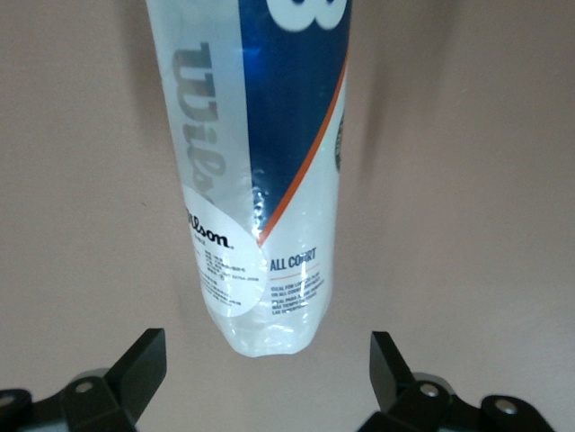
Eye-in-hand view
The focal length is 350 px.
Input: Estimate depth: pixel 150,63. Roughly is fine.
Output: Roughly 0.17 m.
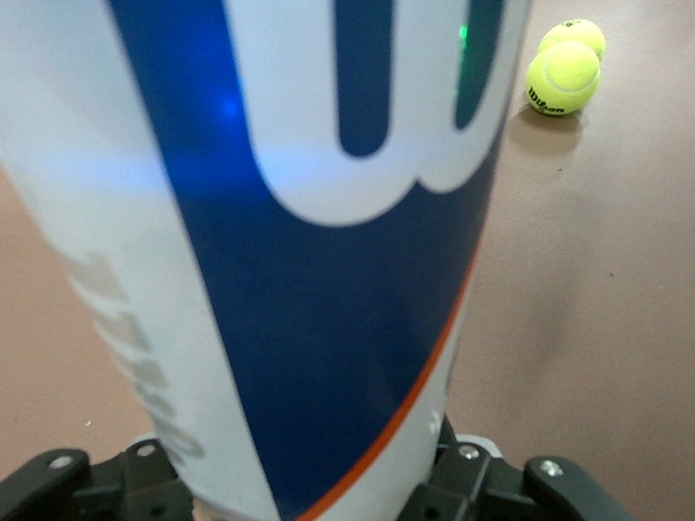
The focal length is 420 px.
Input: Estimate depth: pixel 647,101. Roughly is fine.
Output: Roughly 0.45 m.
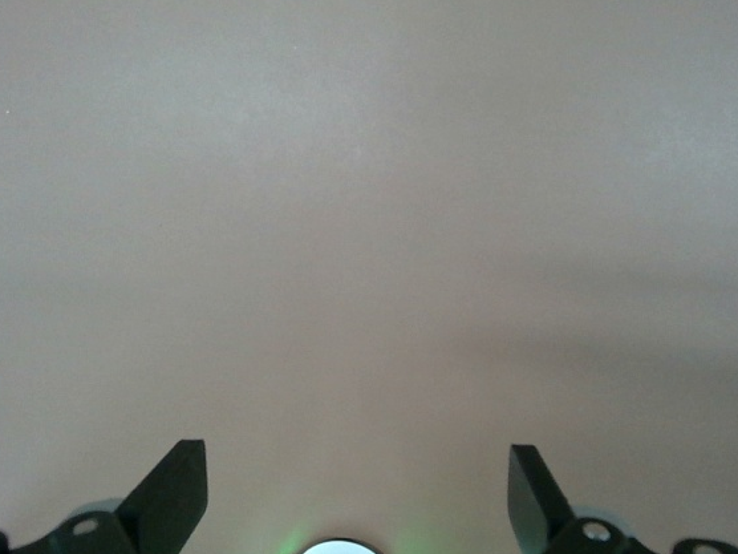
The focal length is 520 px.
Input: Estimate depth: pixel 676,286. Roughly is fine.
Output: Roughly 0.60 m.
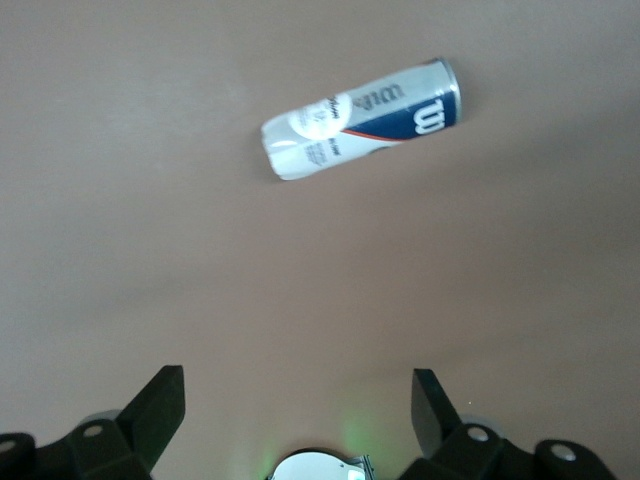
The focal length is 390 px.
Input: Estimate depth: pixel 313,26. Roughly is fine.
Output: Roughly 0.44 m.
